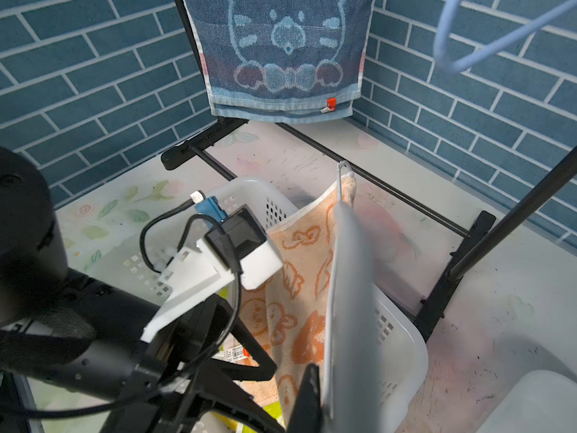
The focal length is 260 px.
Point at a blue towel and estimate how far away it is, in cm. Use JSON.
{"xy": [282, 39], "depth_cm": 34.7}
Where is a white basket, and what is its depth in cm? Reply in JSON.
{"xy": [120, 266], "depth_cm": 34.0}
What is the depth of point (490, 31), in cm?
39.6
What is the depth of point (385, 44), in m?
0.519
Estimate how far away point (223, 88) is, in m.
0.398
